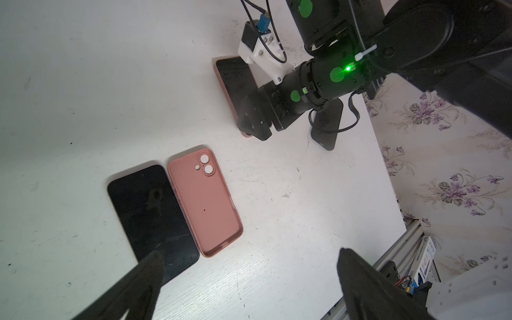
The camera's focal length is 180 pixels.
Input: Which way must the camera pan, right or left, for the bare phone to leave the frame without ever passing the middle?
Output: right
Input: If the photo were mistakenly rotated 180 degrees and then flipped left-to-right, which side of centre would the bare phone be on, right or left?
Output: left
